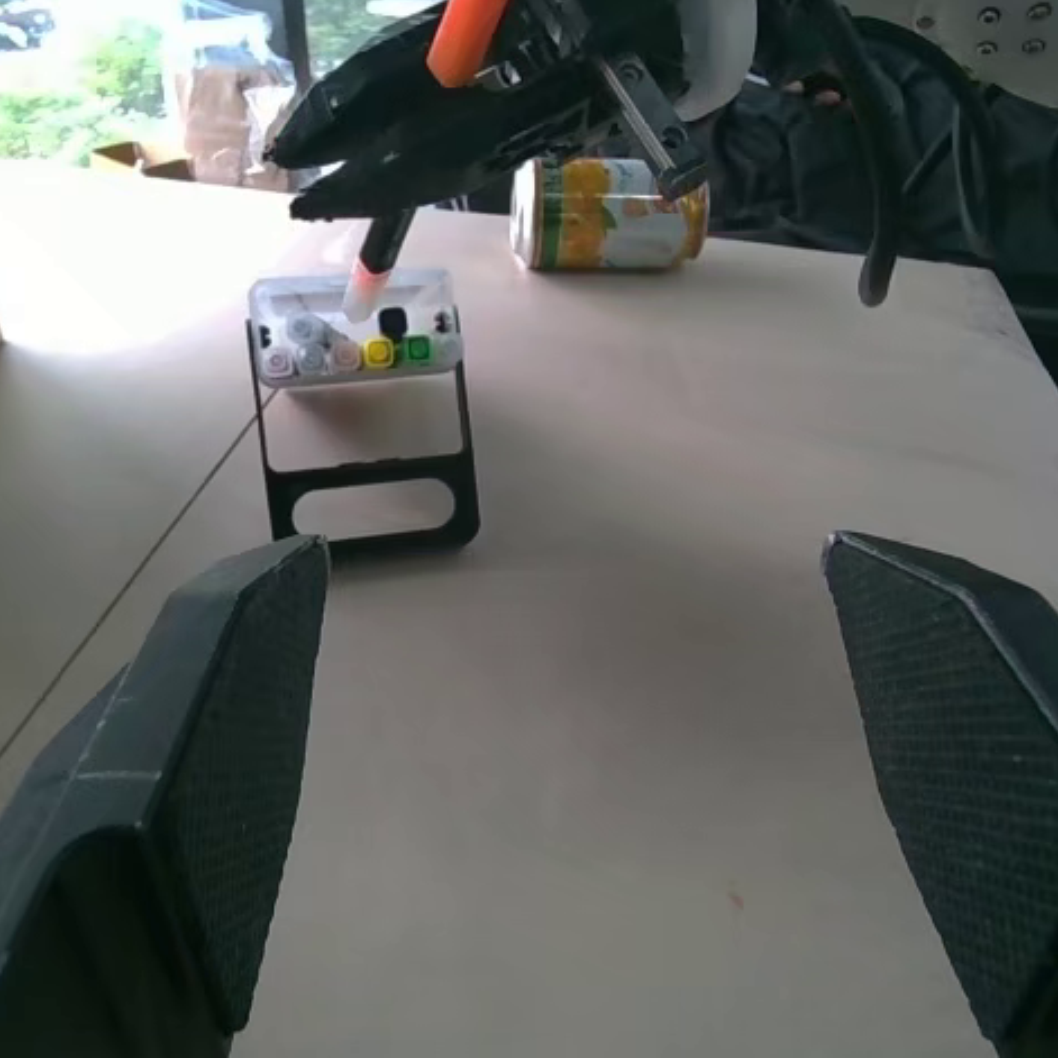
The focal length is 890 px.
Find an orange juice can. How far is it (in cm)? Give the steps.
Location: (585, 214)
Edge pixels: (513, 213), (706, 213)
Apparent size = 706 - 513 = 193 px
Real size ~ 10.8 cm
Distance from the camera = focal length * real size / apparent size = 890 * 10.8 / 193 = 49.8 cm
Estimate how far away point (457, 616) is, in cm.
31.7
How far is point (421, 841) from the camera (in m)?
0.247
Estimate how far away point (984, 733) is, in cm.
7.0
